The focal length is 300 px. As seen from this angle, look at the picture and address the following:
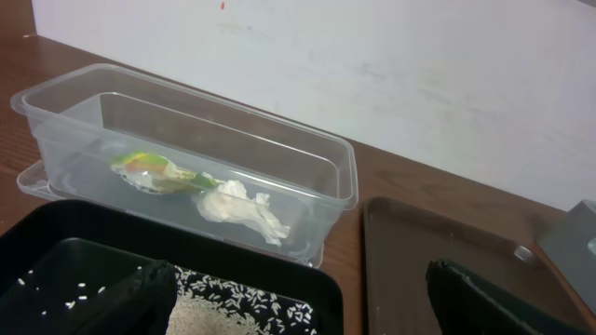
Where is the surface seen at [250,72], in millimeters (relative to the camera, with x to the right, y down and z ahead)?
(-98, -185, 585)

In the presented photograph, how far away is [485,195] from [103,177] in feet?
2.162

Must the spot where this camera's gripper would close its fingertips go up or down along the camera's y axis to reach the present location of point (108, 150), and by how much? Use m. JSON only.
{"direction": "up", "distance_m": 0.050}

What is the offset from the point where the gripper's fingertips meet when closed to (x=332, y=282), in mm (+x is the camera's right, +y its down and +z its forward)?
(30, 71, 179)

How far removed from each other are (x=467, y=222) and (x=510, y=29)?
1.119 feet

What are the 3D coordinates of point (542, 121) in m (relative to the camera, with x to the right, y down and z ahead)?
(0.476, -0.091, 0.589)

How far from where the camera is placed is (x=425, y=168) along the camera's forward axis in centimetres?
63.0

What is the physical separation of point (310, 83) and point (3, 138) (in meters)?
0.454

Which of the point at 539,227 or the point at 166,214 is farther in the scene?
the point at 539,227

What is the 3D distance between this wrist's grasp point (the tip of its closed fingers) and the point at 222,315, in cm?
19.7

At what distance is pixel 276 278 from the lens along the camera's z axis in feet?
0.936

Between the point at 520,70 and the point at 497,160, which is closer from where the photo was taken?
the point at 520,70

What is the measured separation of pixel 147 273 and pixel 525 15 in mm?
659

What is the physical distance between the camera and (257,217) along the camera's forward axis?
0.308 metres

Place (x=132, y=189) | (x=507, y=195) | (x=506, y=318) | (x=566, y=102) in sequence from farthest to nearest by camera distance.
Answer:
(x=507, y=195) → (x=566, y=102) → (x=132, y=189) → (x=506, y=318)

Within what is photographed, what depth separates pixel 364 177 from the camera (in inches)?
20.96

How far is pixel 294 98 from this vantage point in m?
0.604

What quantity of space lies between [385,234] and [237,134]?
9.47 inches

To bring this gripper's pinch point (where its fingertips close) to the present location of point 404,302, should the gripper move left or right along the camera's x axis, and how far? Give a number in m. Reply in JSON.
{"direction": "right", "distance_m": 0.115}

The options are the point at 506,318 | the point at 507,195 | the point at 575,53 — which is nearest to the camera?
the point at 506,318

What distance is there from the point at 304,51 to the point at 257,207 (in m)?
0.366

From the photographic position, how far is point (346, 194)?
0.301 m

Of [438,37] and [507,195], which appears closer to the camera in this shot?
[438,37]

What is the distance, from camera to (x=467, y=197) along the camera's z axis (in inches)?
23.03

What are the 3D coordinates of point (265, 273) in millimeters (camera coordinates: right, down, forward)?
(-32, 99, 283)

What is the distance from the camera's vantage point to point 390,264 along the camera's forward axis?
36.9cm

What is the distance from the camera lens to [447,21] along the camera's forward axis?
516 millimetres
